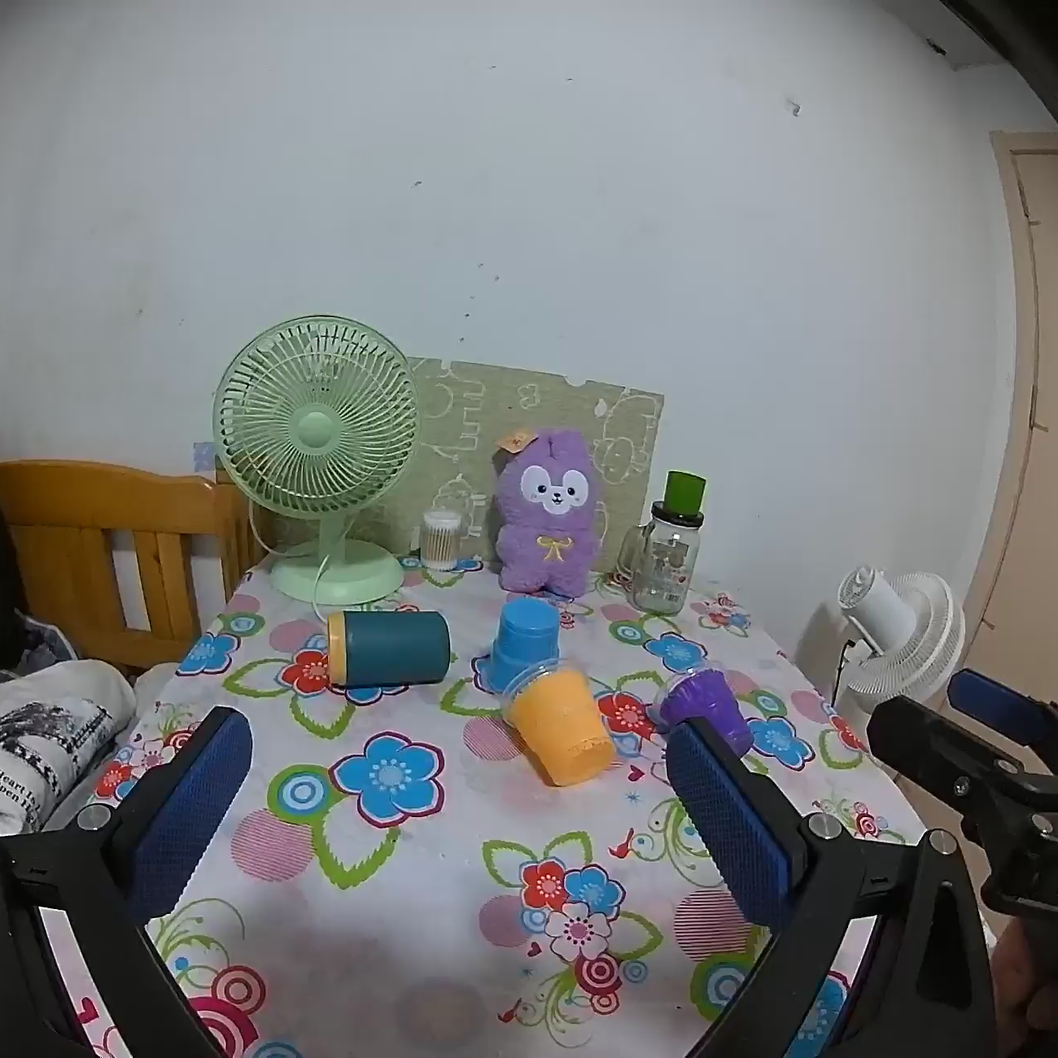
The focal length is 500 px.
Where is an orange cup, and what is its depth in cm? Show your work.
Position in the image: (548, 703)
Opposite edges: (524, 740), (596, 704)
Size in pixels = sqrt((596 - 524)**2 + (740 - 704)**2) = 80 px
Physical size ~ 6.0 cm
Distance from the camera = focal length * physical size / size in pixels = 500 * 6.0 / 80 = 37.5 cm
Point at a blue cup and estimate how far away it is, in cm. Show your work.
Position in the image: (530, 622)
Opposite edges: (495, 640), (557, 657)
Size in pixels = sqrt((557 - 495)**2 + (657 - 640)**2) = 64 px
Physical size ~ 5.6 cm
Distance from the camera = focal length * physical size / size in pixels = 500 * 5.6 / 64 = 43.8 cm
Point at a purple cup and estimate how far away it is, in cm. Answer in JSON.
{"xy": [706, 696], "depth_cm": 37.1}
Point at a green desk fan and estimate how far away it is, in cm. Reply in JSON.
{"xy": [317, 405], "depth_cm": 44.7}
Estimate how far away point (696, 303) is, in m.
0.603
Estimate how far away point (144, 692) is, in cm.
61.2
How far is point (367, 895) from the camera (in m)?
0.251
